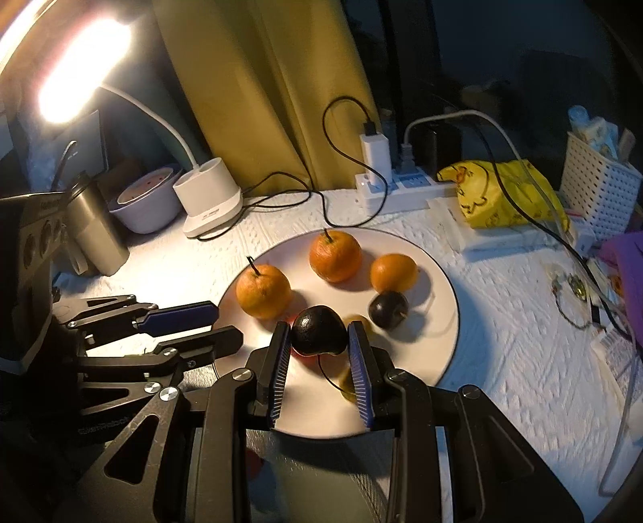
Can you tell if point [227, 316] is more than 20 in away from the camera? no
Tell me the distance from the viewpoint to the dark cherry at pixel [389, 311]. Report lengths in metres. That's 0.158 m.
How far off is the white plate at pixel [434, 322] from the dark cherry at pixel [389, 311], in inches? I get 1.4 in.
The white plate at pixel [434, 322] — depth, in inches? Depth: 6.2 in.
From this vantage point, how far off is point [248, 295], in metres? That's 0.176 m.
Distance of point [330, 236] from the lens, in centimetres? 20.1 cm or so.
